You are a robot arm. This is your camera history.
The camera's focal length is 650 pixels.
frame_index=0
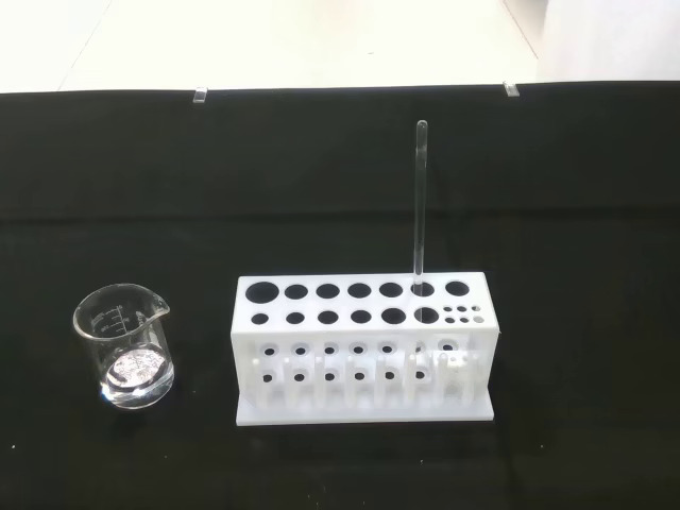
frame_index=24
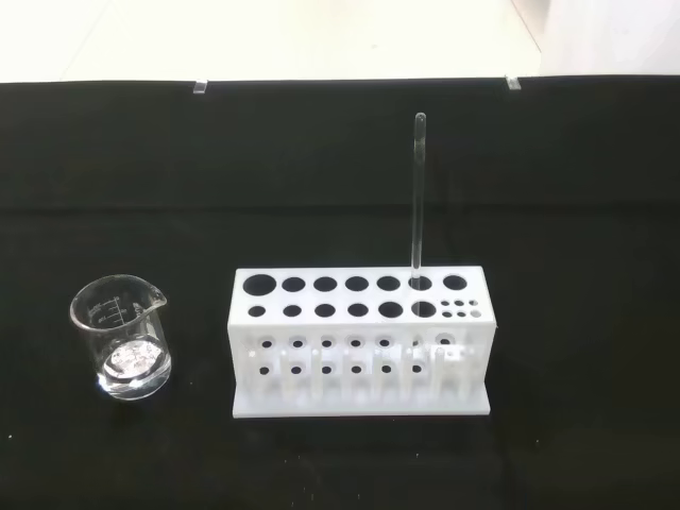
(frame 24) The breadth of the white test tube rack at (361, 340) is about 13.3 centimeters.
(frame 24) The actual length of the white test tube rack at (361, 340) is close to 22.9 centimeters.
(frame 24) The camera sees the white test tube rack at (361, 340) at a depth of 57.4 centimeters.
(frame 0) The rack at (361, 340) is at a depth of 56.0 centimeters.
